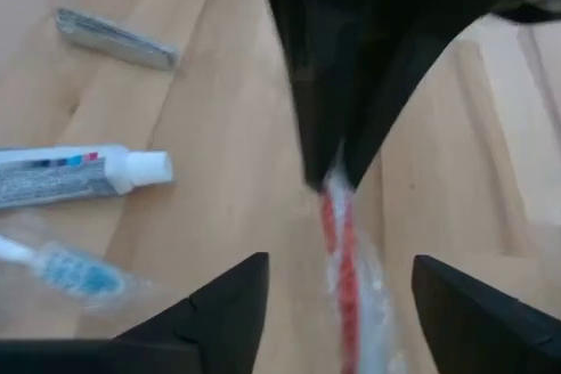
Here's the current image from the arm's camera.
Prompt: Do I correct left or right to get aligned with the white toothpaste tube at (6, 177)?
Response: Left

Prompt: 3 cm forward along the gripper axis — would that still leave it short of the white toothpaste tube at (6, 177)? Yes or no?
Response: Yes

